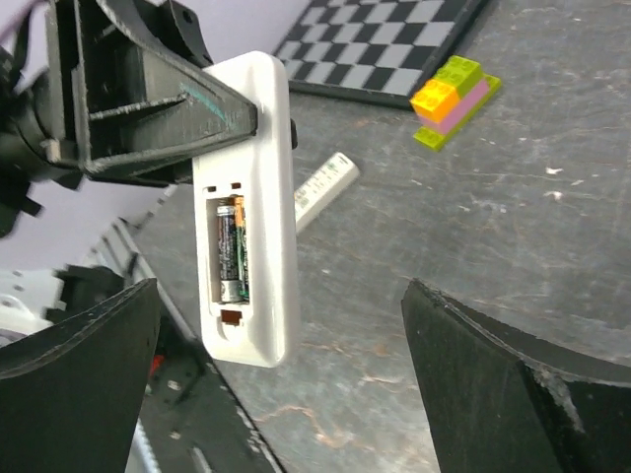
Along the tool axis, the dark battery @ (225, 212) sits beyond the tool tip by 4.3 cm.
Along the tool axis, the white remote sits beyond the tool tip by 28.0 cm.
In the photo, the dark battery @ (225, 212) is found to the left of the gripper.
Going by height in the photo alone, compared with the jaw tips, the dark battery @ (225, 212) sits higher.
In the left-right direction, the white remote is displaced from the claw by 6.1 cm to the right.
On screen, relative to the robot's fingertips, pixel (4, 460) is lower.
